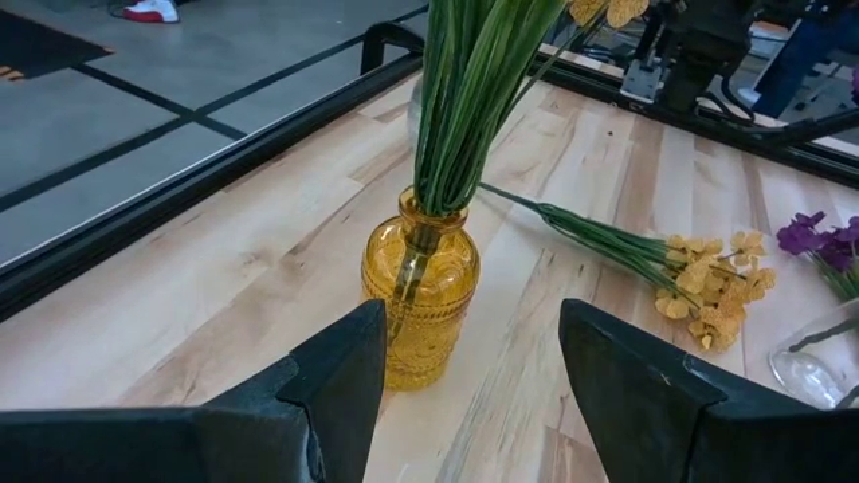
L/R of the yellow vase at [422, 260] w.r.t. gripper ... Left
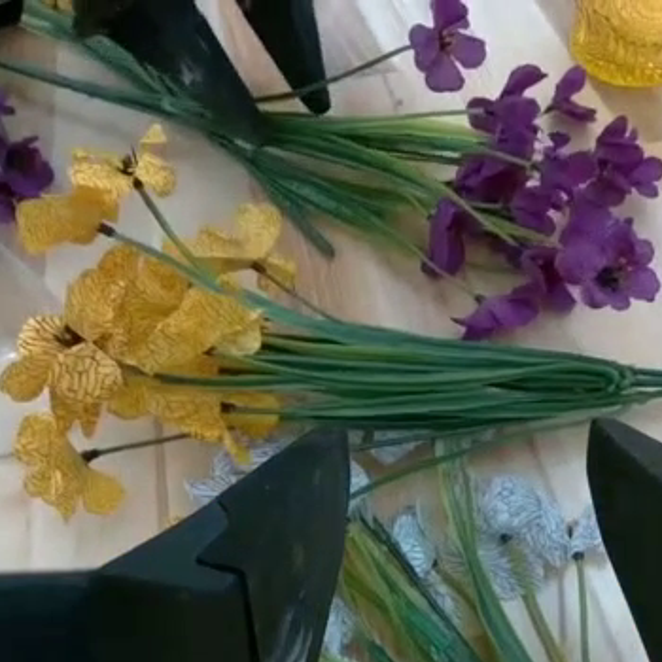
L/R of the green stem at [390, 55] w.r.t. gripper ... Left
